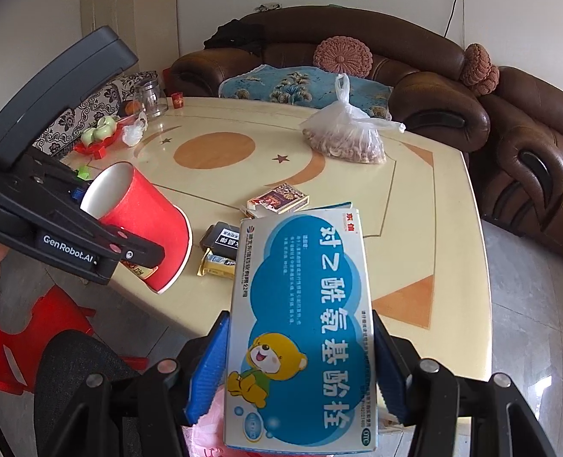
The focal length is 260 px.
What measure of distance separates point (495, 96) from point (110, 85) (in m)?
2.63

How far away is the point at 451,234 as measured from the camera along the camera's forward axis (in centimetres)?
41.2

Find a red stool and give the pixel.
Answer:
(23, 336)

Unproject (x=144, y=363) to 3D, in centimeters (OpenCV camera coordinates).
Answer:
(-43.5, 40.5, 65.4)

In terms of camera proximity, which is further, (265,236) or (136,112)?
(136,112)

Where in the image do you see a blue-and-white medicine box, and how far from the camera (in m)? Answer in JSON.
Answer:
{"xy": [301, 328], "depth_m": 0.098}

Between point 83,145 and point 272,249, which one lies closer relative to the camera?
point 272,249

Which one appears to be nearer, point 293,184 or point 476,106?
point 293,184

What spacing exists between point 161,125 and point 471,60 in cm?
178.0

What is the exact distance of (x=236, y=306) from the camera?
0.11m

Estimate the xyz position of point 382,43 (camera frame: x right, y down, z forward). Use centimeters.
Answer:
(61.0, -120.2, 128.1)

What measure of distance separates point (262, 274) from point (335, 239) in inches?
1.45

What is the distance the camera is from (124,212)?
5.57 inches

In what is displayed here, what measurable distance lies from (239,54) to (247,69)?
0.14 metres

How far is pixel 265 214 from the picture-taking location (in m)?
0.42

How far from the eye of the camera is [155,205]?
0.562ft

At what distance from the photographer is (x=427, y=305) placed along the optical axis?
1.031ft

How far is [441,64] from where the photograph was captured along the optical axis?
3.898 ft

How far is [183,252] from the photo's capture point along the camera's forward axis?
0.652 feet
